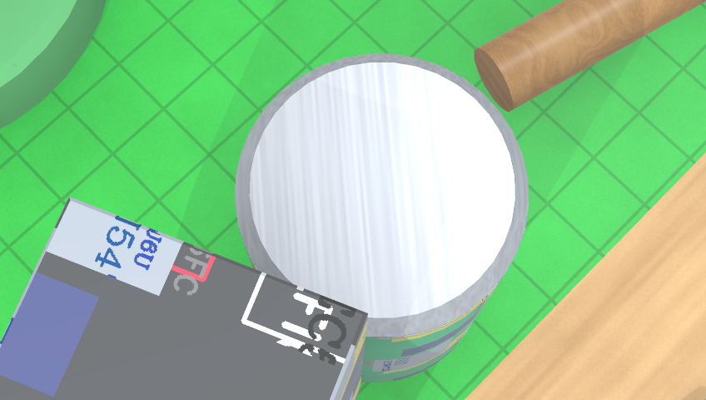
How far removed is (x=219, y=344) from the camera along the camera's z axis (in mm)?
228

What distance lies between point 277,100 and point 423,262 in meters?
0.056

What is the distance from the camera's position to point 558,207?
0.396 m

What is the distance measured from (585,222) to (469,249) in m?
0.127

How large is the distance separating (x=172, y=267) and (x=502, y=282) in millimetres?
180

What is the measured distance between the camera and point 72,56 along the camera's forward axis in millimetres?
400

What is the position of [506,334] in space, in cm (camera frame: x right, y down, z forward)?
(5.2, 4.5, 38.4)

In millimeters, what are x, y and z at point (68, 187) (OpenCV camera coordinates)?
(-99, -4, 397)

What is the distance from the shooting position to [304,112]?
288 millimetres

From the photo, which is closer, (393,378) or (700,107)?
(393,378)

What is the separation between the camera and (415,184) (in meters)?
0.284

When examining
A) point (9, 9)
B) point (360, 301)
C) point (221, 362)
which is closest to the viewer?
point (221, 362)

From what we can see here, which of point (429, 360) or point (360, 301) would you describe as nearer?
point (360, 301)

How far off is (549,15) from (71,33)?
163 mm

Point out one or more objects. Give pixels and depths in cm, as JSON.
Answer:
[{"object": "can", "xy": [385, 201], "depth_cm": 28.2}]

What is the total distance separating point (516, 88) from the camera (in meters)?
0.384

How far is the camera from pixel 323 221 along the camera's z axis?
0.922 feet

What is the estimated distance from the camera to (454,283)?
277 mm
